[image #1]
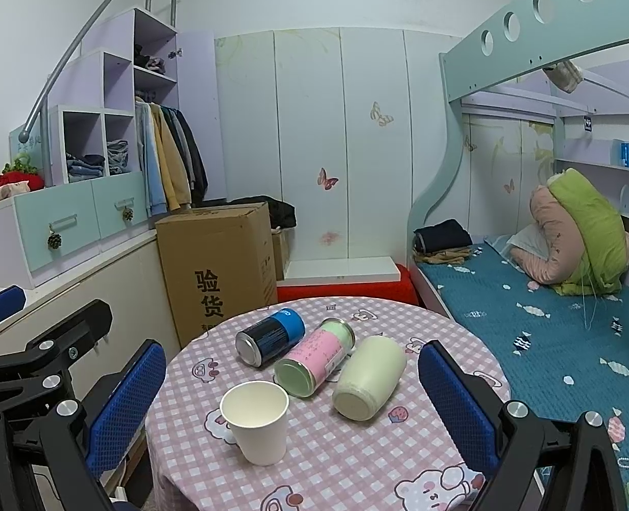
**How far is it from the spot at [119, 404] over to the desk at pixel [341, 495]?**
0.29m

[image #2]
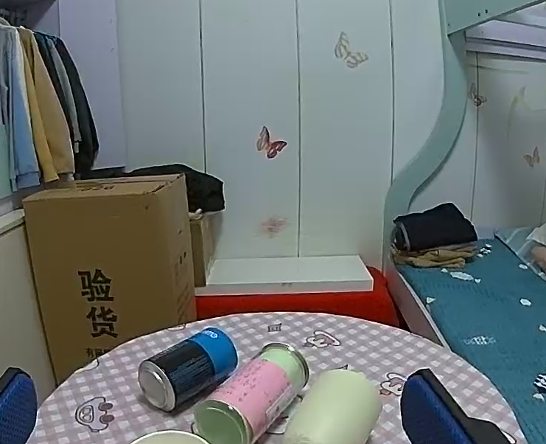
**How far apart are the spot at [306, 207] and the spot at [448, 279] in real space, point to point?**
0.68m

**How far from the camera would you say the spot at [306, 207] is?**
1.93m

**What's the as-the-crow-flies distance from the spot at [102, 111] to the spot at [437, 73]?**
1.41m

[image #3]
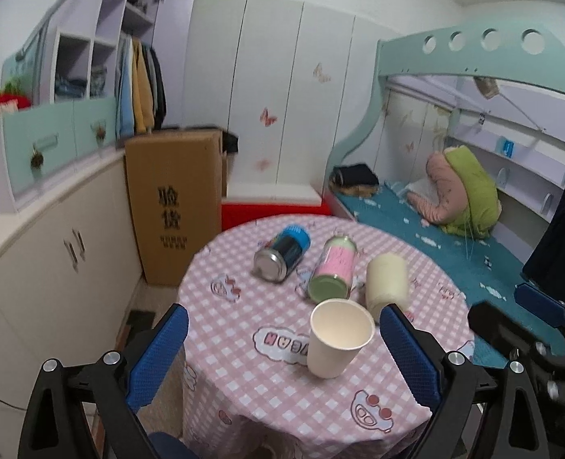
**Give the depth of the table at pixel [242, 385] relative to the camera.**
0.25m

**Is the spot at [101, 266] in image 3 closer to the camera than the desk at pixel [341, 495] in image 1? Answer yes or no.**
No

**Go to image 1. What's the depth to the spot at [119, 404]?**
0.07m

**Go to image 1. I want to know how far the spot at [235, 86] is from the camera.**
1.66m

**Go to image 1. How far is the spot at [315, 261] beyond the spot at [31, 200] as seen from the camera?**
1.30m

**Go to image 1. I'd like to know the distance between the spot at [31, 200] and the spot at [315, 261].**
1.56m

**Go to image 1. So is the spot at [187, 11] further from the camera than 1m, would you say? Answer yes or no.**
Yes

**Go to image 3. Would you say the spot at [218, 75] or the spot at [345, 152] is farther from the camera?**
The spot at [345, 152]

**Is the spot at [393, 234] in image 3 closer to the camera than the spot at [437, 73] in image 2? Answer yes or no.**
Yes

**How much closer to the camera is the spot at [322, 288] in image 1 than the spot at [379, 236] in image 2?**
0.33m

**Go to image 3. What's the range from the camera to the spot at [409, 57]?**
1.11m

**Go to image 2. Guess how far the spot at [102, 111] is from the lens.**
1.73m

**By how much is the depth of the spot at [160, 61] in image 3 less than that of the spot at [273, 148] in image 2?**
0.65m

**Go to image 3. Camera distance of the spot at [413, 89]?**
1.59m

